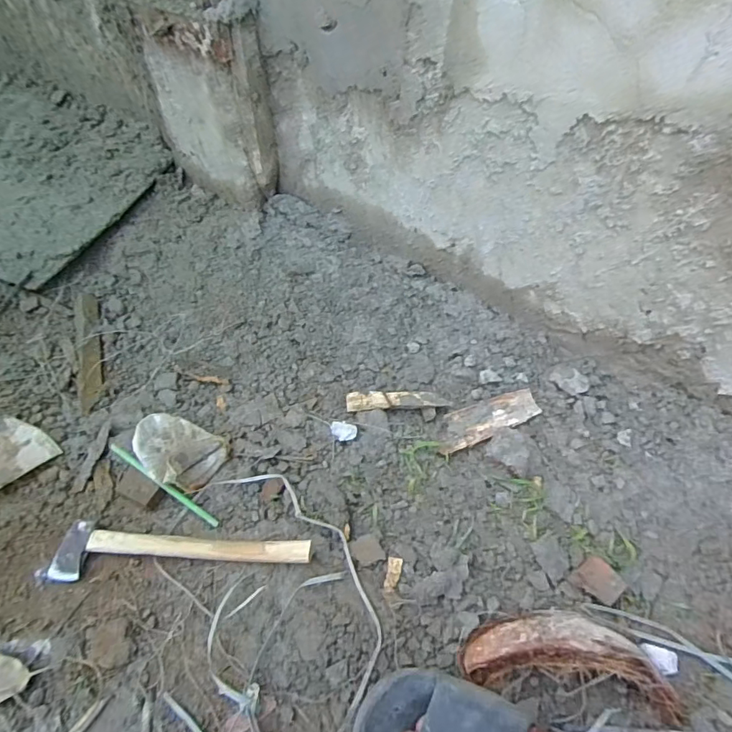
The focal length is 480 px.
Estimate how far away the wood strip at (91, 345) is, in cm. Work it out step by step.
Opposite edges: (88, 293), (91, 410)
True span ≈ 21.6 cm
Apparent span = √((91 − 88)² + (410 − 293)²) = 117 px
Depth = focal length × true span / apparent span = 480 × 21.6 / 117 = 88.6 cm
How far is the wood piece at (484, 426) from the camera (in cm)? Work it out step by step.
Opposite edges: (439, 449), (542, 410)
True span ≈ 16.8 cm
Apparent span = √((542 − 439)² + (449 − 410)²) = 110 px
Depth = focal length × true span / apparent span = 480 × 16.8 / 110 = 73.3 cm
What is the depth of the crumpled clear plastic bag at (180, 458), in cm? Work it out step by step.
Opposite edges: (135, 427), (220, 468)
True span ≈ 14.2 cm
Apparent span = √((220 − 135)² + (468 − 427)²) = 94 px
Depth = focal length × true span / apparent span = 480 × 14.2 / 94 = 72.5 cm
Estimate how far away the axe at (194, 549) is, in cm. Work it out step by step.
Opposite edges: (47, 567), (312, 545)
True span ≈ 33.7 cm
Apparent span = √((312 − 47)² + (567 − 545)²) = 266 px
Depth = focal length × true span / apparent span = 480 × 33.7 / 266 = 60.8 cm
